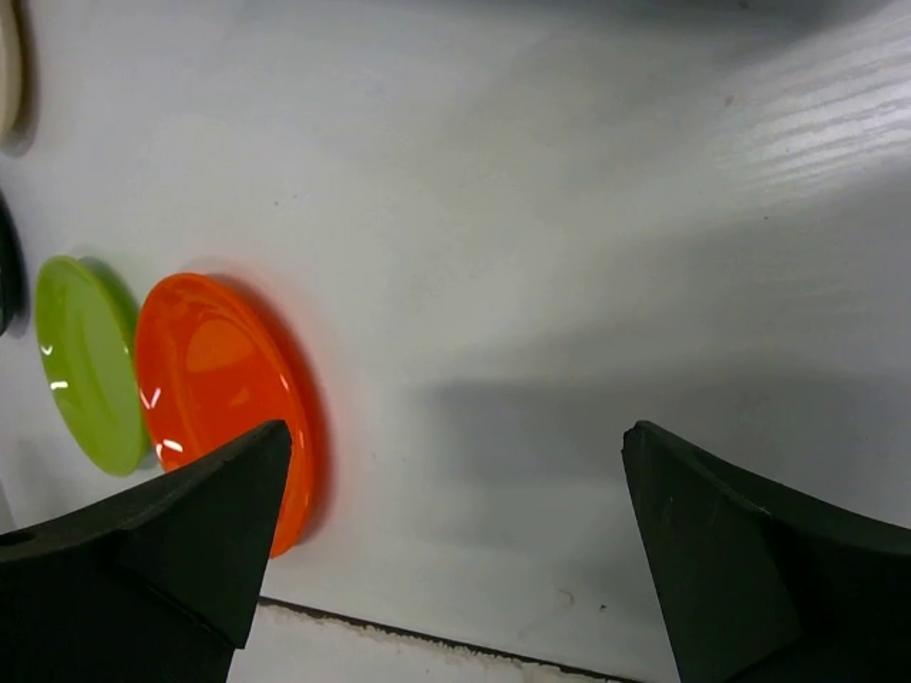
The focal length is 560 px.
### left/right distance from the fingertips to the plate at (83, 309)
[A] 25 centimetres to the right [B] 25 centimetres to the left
[B] 25 centimetres to the left

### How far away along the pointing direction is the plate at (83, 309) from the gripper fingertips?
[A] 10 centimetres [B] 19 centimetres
[B] 19 centimetres

